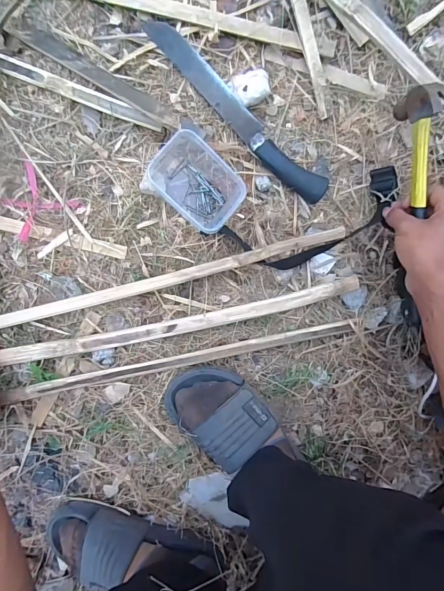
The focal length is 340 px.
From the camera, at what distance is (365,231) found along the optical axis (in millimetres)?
482

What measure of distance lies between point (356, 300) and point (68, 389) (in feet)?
1.358

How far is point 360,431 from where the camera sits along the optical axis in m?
0.497

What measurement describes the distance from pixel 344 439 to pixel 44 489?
1.432ft

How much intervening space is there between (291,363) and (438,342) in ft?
0.619

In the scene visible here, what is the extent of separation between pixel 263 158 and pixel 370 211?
0.167 metres

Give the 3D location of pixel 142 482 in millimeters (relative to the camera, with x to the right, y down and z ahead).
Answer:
(-114, 266, 475)

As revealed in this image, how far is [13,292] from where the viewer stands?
43.3 centimetres

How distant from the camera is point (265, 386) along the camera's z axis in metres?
0.481

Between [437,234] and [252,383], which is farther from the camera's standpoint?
[252,383]

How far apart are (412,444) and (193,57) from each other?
63.5 centimetres

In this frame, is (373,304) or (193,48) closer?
(193,48)

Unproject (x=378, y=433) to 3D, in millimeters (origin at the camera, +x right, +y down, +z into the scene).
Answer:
(229, 204, 499)

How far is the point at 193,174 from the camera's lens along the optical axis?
0.440 m

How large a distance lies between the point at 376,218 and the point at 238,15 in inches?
12.19

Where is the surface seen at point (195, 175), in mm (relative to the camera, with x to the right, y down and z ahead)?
(-34, -153, 440)

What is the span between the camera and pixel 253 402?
1.450 ft

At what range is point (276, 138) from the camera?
18.17 inches

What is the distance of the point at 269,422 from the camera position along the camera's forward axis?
0.443 m

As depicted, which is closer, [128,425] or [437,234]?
[437,234]

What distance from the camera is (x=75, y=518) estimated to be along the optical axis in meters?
0.455
